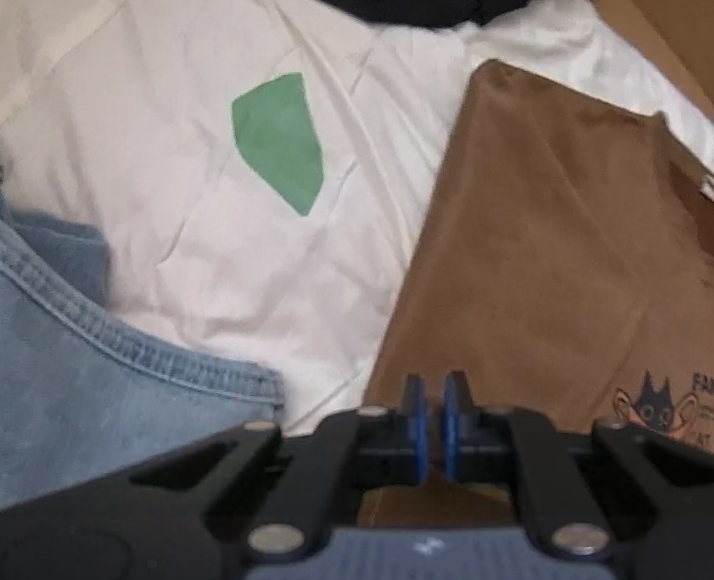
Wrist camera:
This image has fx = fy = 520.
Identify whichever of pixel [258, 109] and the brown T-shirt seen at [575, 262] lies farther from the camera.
The brown T-shirt seen at [575, 262] is farther.
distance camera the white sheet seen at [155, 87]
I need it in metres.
It's about 0.250 m away.
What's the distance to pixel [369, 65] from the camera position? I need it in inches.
I'd estimate 11.5 in.
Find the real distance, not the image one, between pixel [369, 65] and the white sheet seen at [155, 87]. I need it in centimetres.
Looks like 12.7 cm.
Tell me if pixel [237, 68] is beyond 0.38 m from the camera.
no
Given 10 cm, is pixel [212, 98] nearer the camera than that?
no
